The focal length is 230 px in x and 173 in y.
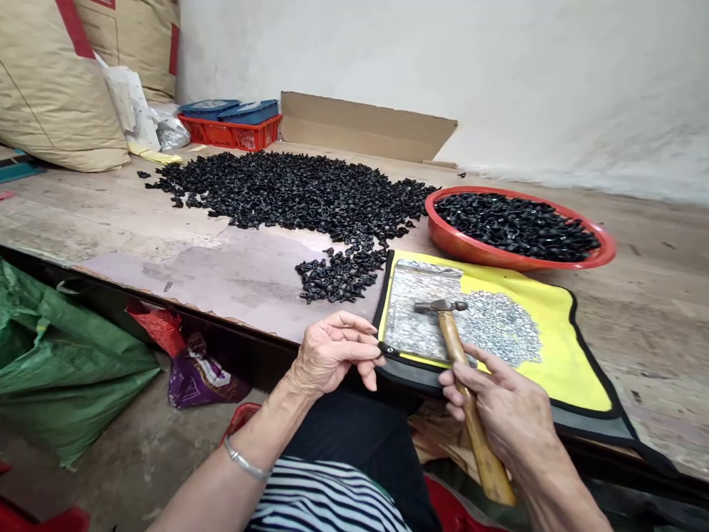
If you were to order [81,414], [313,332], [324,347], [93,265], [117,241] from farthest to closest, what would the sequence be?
[81,414], [117,241], [93,265], [313,332], [324,347]

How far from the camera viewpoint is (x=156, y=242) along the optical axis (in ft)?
1.255

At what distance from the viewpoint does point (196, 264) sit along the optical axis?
369 millimetres

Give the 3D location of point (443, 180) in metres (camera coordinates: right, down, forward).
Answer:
(0.272, -0.367, 0.854)

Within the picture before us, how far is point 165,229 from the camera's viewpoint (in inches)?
16.29

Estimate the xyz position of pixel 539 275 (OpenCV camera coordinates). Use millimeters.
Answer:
(351, 24, 575)

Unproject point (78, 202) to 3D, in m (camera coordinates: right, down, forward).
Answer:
(-0.659, -0.207, 0.411)

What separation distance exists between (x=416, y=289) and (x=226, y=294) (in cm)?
31.5

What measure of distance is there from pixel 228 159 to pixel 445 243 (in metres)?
0.718

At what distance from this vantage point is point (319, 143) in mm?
902

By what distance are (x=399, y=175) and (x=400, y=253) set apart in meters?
0.472

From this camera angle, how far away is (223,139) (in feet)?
2.428

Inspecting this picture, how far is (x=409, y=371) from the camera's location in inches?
12.90

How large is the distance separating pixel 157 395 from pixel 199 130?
128.7 cm

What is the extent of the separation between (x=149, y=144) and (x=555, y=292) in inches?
46.14

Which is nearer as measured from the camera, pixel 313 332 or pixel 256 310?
pixel 313 332

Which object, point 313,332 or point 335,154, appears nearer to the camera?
point 313,332

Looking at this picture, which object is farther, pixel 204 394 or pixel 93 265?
pixel 204 394

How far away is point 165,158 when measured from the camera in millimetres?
601

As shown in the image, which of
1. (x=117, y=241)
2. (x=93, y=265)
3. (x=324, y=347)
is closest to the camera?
(x=324, y=347)

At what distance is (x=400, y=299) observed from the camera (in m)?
0.403

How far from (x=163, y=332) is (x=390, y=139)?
1064 millimetres

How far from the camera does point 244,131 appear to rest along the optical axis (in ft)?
2.354
